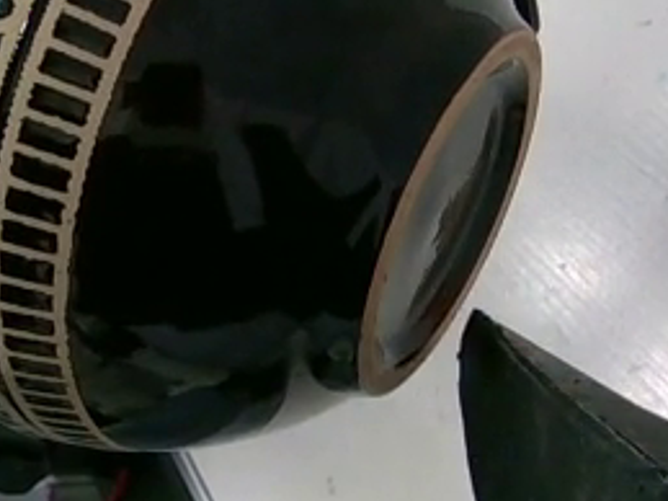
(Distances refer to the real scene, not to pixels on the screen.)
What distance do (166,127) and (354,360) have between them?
4.0 centimetres

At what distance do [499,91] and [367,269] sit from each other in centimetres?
3.2

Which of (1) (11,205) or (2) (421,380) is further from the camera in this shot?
(2) (421,380)

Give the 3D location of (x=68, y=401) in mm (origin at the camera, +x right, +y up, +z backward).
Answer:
(-33, -19, -124)

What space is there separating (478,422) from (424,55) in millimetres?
52

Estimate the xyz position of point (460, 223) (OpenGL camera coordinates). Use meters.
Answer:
(0.017, 0.004, -0.144)

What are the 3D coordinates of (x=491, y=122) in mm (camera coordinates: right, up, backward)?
(20, 17, -137)

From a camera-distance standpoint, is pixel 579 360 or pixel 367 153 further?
pixel 579 360

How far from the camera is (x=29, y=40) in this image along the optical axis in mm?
102

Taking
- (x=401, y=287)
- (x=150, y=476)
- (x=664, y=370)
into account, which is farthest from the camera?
(x=150, y=476)

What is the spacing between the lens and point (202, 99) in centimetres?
10.7

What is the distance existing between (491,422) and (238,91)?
57 millimetres

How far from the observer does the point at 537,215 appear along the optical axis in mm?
492

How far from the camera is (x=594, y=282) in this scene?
468 mm

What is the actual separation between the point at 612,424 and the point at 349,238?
3.4 centimetres

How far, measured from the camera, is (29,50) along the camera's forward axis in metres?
0.102

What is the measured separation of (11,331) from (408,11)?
0.059 m

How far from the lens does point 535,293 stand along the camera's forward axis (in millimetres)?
488

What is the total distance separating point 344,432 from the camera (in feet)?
1.836

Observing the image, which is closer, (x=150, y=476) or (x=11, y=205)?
(x=11, y=205)

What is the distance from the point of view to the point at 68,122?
0.104 metres

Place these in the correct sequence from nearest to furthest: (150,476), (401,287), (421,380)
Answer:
(401,287) → (421,380) → (150,476)

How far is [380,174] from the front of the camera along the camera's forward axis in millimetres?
116
